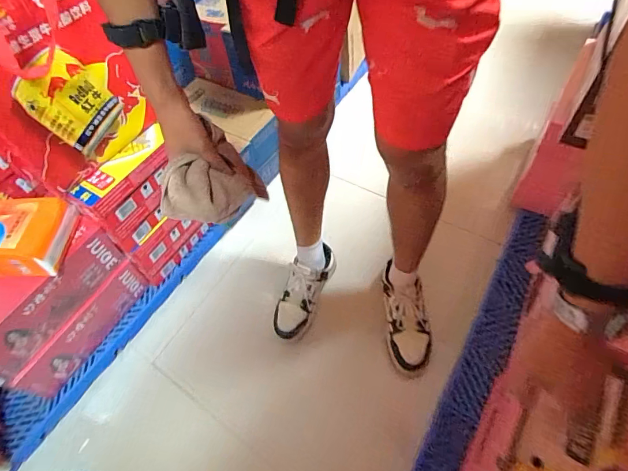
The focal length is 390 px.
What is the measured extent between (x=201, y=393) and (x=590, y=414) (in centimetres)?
84.1

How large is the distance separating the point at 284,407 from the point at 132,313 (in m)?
0.49

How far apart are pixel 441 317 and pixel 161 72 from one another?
1299 millimetres

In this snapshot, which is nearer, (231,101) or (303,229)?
(303,229)

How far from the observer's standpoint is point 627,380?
655 mm

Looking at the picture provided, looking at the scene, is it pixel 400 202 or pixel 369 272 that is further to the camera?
pixel 369 272

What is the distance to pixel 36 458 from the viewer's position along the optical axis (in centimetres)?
92.8

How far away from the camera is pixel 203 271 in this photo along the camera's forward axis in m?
1.18

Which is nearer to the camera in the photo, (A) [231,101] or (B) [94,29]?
(B) [94,29]

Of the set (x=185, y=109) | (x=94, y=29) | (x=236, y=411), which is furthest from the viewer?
(x=236, y=411)

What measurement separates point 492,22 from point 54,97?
732 millimetres

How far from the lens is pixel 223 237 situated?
3.979ft

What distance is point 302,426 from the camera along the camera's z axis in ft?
3.37

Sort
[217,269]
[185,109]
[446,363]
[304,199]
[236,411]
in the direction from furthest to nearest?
[446,363]
[217,269]
[236,411]
[304,199]
[185,109]

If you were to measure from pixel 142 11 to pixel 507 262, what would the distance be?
1.00m

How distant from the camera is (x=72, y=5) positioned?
600 millimetres

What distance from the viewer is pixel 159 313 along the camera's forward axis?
110.4 cm

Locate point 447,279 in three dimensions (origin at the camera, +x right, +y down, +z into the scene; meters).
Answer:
(0.471, 0.152, 1.477)

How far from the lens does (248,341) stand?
1.11 metres

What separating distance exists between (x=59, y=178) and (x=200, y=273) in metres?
0.52

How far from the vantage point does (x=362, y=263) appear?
1118 mm

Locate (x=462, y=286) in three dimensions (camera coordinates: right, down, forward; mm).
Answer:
(518, 174, 1465)

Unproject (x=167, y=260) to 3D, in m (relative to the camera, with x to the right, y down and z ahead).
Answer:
(-0.424, 0.070, 1.085)
